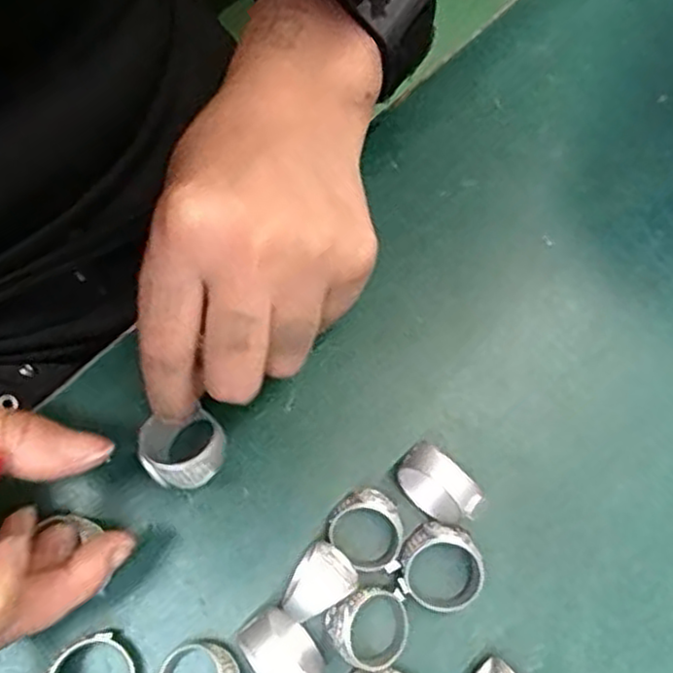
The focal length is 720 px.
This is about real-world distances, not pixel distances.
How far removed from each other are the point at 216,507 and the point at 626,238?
0.184 m

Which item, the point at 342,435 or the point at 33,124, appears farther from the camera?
the point at 33,124

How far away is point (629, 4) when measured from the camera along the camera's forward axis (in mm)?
309

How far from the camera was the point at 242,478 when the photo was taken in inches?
9.70

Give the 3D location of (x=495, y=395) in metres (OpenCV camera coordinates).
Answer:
(0.057, 0.021, 0.259)

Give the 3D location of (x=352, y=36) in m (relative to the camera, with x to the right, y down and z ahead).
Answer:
(0.005, -0.094, 0.226)

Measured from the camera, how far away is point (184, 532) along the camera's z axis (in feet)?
0.789

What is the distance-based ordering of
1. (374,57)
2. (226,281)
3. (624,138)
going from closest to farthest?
(226,281), (374,57), (624,138)

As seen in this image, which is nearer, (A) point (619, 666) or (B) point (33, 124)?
(A) point (619, 666)

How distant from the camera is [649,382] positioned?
0.266 meters

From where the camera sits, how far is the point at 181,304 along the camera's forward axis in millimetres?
187

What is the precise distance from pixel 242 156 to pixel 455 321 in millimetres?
107

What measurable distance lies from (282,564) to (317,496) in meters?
0.025

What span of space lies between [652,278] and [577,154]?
5.8 cm

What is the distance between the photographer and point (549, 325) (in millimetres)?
270

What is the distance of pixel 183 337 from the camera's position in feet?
0.624

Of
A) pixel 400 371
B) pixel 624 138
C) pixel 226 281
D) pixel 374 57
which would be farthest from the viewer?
pixel 624 138

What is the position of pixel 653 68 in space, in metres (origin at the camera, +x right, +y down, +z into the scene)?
(0.132, -0.112, 0.301)

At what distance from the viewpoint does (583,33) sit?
0.303 m

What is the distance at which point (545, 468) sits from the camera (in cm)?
25.3

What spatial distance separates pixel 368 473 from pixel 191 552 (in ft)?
0.213

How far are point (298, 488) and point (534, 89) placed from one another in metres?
0.186
